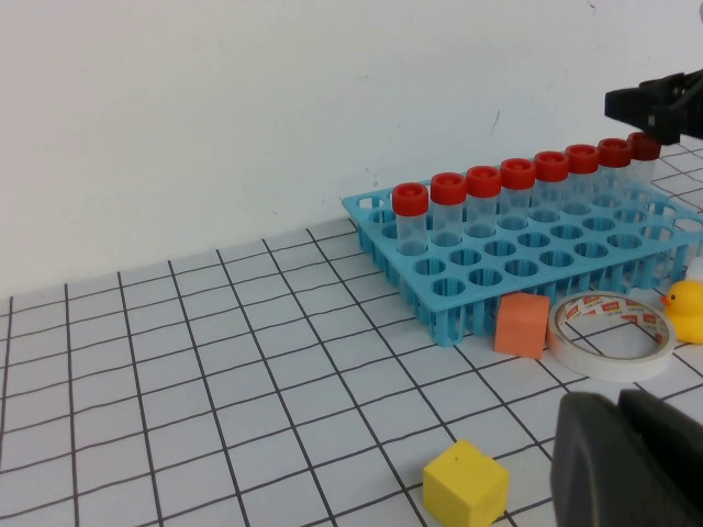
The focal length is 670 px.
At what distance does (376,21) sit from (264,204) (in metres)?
0.199

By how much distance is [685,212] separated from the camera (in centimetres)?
59.2

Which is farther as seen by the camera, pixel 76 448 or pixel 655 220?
pixel 655 220

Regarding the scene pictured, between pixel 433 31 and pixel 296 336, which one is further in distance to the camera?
pixel 433 31

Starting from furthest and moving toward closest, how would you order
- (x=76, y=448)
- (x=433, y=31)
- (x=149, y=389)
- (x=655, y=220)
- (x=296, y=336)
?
(x=433, y=31) > (x=655, y=220) > (x=296, y=336) > (x=149, y=389) > (x=76, y=448)

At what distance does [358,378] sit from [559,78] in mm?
435

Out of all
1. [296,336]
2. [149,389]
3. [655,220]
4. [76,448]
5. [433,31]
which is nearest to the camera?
[76,448]

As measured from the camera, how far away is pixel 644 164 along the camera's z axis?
59.7 cm

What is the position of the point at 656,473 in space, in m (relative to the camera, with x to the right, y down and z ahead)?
(0.038, 0.026, 0.084)

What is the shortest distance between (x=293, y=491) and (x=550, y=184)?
1.094 feet

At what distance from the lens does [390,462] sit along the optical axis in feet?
1.364

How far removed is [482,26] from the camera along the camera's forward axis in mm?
657

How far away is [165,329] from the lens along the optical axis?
0.541m

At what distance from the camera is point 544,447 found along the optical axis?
42.0 centimetres

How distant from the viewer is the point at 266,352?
0.510m

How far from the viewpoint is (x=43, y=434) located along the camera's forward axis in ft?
1.470

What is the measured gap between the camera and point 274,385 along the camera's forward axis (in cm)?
48.0

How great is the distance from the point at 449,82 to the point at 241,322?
1.060ft

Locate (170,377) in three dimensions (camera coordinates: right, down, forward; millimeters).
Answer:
(-134, 79, 492)

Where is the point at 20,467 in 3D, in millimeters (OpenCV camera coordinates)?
(-210, 125, 424)

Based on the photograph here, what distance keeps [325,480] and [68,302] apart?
303mm

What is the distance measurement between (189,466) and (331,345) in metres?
0.144

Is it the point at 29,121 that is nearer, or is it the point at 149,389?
the point at 149,389
